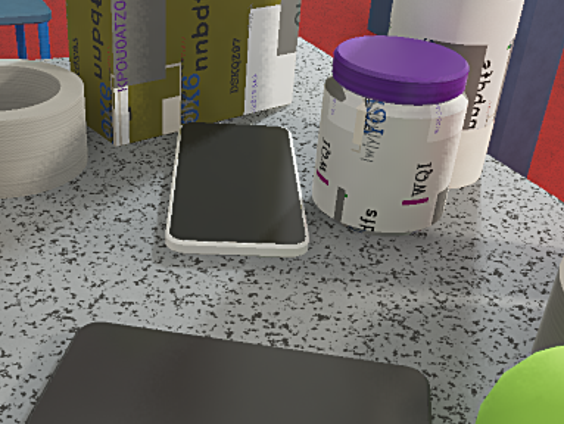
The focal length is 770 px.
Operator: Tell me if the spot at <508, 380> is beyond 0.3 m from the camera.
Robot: no
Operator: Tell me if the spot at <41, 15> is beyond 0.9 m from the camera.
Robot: yes
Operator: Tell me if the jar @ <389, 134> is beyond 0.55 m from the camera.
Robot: no
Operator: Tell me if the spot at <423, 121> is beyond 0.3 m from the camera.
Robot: yes
